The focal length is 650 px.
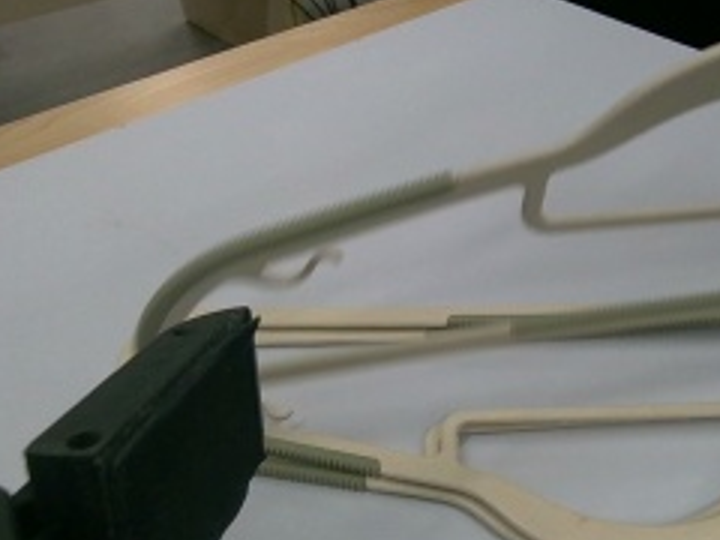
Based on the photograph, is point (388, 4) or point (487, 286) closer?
point (487, 286)

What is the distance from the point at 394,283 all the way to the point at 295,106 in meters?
0.19

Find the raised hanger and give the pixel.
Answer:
(664, 103)

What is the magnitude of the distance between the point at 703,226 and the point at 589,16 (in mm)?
297

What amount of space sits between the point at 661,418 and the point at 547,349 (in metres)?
0.06

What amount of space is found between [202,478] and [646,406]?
22.6 centimetres

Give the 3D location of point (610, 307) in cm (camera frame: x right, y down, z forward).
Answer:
(11.9, 1.8, 29.5)

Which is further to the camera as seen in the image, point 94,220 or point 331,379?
point 94,220

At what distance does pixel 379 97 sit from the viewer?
469 millimetres

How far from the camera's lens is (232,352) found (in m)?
0.09

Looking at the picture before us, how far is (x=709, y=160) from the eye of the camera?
0.39 meters

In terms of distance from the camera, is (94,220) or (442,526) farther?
(94,220)

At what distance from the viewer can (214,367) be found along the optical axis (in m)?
0.09

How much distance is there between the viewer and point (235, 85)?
490mm

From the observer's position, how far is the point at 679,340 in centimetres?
28.4

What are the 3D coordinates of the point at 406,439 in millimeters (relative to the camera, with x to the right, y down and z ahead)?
(19, 68, 260)

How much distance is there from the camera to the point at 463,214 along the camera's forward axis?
365 millimetres

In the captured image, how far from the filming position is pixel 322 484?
0.25 meters
